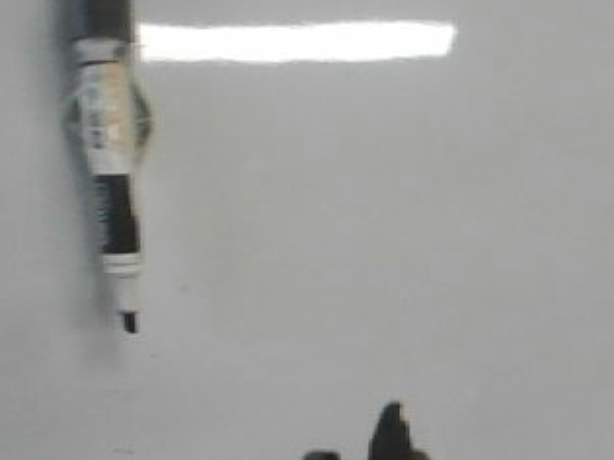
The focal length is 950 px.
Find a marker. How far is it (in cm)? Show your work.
Pixel: (110, 110)
Endpoints: (81, 139), (147, 130)
Apparent size = sqrt((147 - 81)^2 + (139 - 130)^2) = 67 px
True size: about 2.3 cm
Distance = focal length * true size / apparent size = 950 * 2.3 / 67 = 32.6 cm
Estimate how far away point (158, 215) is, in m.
0.359
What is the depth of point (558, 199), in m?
0.402
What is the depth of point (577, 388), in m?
0.427
